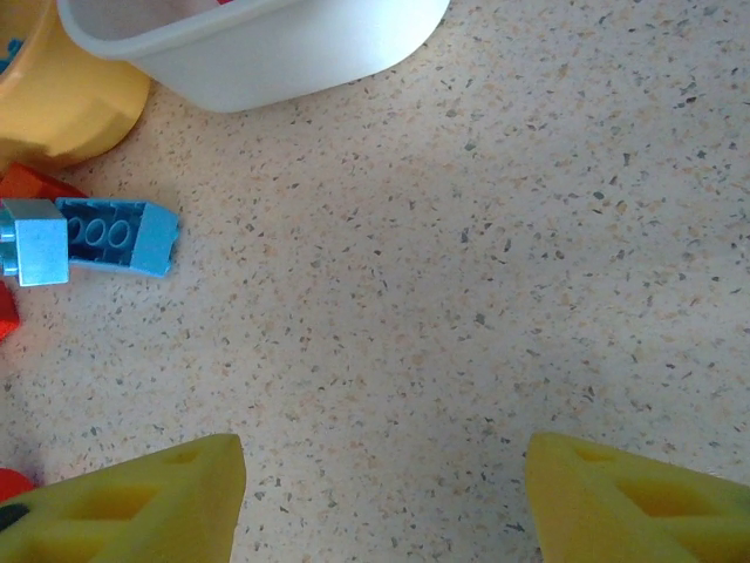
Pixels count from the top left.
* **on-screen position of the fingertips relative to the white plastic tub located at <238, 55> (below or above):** below
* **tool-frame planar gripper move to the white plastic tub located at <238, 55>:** 0.054 m to the left, 0.074 m up
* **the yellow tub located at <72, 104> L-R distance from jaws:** 0.145 m to the left
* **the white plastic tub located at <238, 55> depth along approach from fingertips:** 0.123 m
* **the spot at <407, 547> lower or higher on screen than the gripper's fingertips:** lower
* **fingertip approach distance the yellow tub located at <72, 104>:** 0.160 m
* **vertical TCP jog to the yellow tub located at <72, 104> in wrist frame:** 0.054 m up
